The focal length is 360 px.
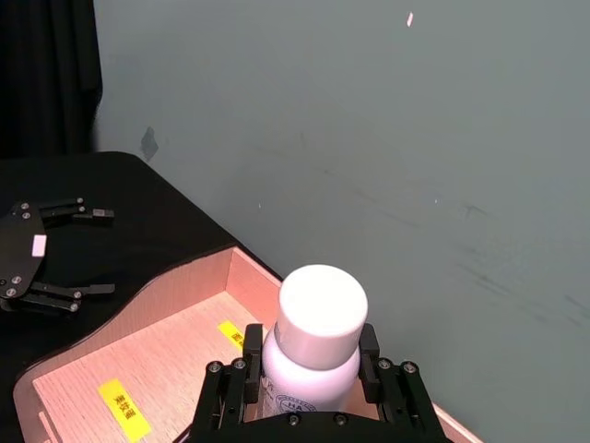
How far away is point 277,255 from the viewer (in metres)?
0.561

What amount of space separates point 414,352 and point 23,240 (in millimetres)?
413

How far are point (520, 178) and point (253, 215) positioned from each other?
37.1cm

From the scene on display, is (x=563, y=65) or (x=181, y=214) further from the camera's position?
(x=181, y=214)

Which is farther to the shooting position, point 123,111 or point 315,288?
point 123,111

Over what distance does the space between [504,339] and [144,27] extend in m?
0.751

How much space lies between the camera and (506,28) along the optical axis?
301 millimetres

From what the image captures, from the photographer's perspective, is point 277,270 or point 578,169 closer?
point 578,169

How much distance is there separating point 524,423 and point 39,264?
1.547ft

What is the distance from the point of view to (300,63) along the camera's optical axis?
0.453 m

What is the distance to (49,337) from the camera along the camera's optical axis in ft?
1.223

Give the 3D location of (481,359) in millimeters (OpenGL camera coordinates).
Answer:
(199, -145, -379)

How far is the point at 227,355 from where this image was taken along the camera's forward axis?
0.306 m

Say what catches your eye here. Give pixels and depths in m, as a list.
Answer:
- facial cleanser (315,337): 0.124 m

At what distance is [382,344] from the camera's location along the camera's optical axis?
46.0cm

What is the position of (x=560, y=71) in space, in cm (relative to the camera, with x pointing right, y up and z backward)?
(21.2, 11.9, -28.5)

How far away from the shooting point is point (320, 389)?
13.6cm

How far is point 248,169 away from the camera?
0.563 meters
